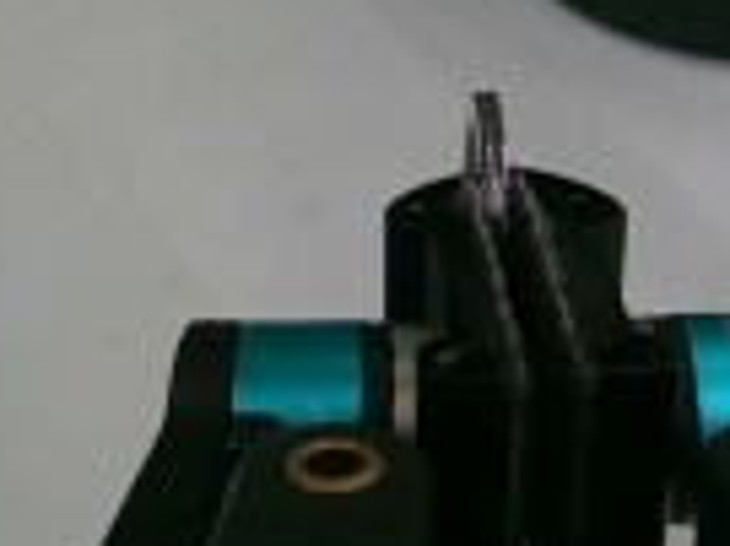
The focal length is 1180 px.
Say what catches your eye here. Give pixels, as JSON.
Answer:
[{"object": "small metal key ring", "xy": [483, 143]}]

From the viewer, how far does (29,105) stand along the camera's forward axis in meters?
0.282

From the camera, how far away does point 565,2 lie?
10.68 inches

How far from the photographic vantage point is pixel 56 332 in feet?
0.801

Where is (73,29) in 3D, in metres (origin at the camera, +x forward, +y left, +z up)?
(0.294, 0.074, 0.062)

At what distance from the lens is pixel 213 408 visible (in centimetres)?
8.6

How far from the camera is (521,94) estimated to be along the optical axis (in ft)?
0.856

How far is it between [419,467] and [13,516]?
169mm

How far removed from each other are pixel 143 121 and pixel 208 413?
197 mm

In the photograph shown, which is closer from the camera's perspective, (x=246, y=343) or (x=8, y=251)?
(x=246, y=343)

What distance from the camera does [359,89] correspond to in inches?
10.61

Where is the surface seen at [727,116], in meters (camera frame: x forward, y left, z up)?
(0.249, -0.077, 0.034)

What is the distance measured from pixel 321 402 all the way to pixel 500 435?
1.3 centimetres

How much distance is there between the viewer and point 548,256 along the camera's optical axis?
9.2cm

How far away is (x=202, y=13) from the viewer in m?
0.291

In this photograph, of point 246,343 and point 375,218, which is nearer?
point 246,343

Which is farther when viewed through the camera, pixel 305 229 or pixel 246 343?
pixel 305 229

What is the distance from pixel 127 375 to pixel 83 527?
0.031 meters
